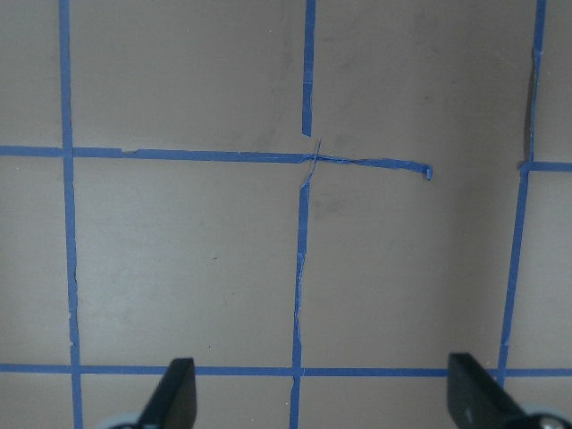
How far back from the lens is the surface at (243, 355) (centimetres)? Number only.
46.3
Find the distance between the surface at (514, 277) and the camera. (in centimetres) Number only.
46.2
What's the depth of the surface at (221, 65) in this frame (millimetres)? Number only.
417
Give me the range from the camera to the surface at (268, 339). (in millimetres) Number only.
461
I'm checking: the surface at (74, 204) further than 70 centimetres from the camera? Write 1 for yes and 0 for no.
0
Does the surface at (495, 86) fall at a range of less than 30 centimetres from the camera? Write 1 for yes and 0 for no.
0
